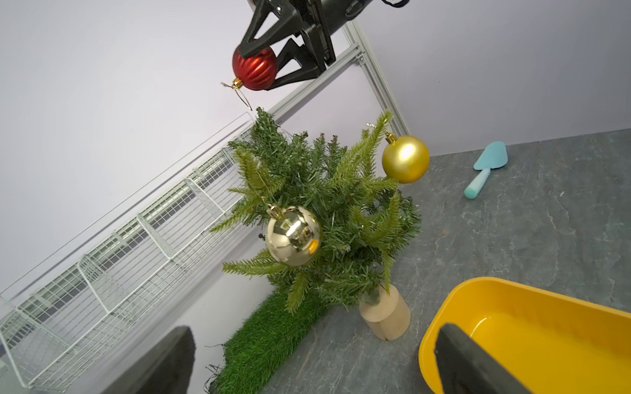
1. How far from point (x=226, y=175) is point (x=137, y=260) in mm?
257 millimetres.
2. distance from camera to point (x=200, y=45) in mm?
605 millimetres.
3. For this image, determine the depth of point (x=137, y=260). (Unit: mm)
568 millimetres.
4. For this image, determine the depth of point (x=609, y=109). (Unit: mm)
534 millimetres.
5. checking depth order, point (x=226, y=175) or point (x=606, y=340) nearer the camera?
Point (x=606, y=340).
